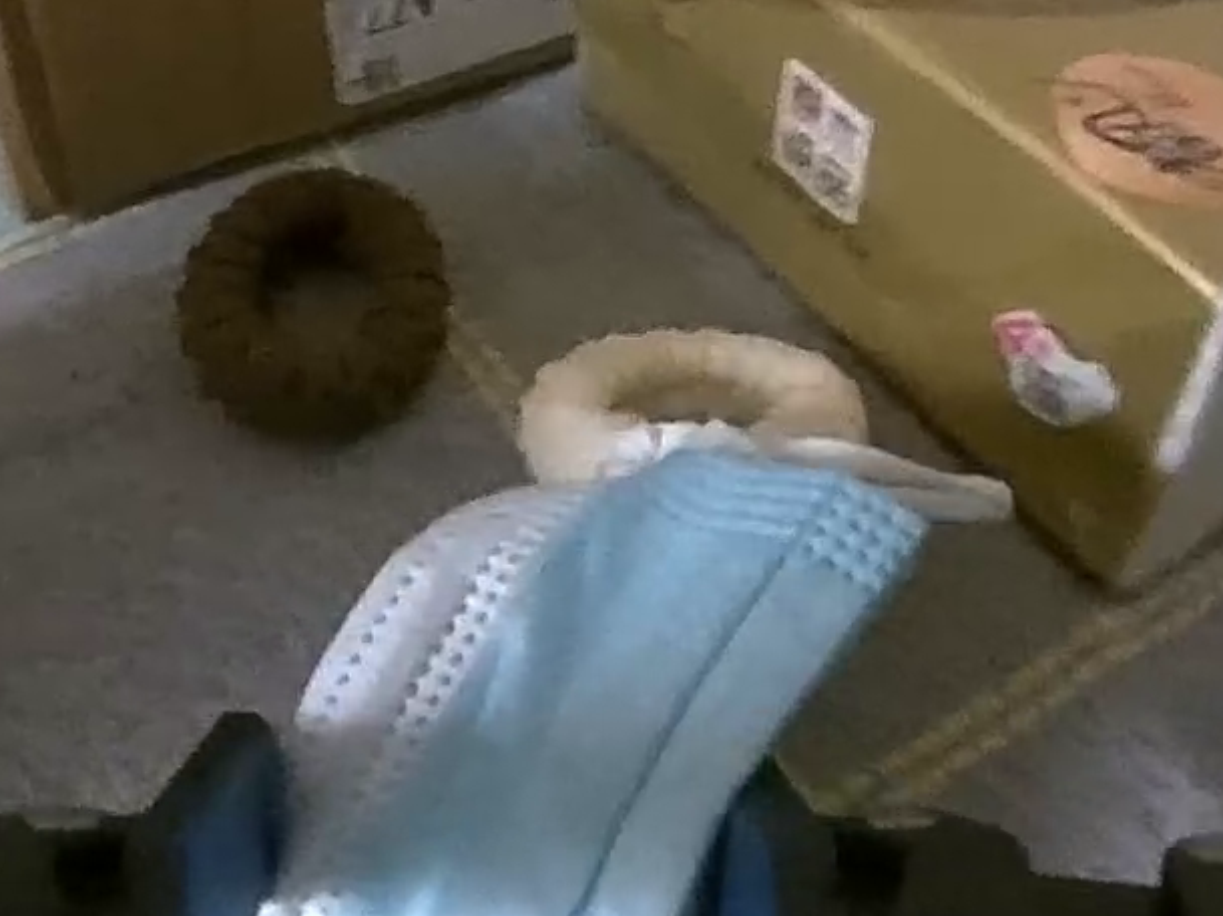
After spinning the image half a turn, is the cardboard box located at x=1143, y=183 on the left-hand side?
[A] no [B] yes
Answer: B
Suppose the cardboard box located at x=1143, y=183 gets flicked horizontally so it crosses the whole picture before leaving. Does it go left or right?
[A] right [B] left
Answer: B
